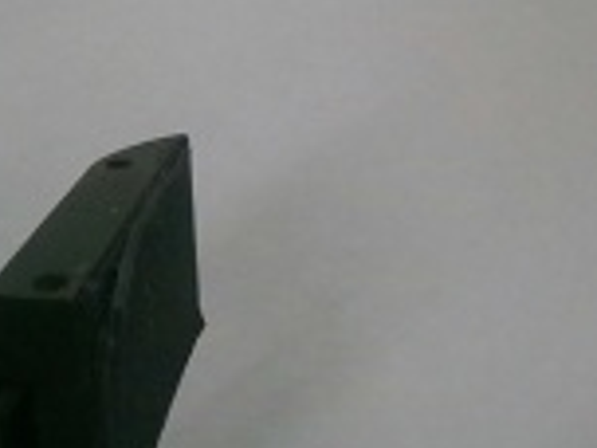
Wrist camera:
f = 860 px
**Report the depth value at the surface at column 280, row 296. (in mm)**
About 168 mm

**Report the point-to-point distance between the surface at column 398, row 284 and the surface at column 214, row 21. (in mm)**
About 73 mm

**I need to know which of the surface at column 214, row 112 and the surface at column 272, row 406 is farther from the camera.**
The surface at column 214, row 112

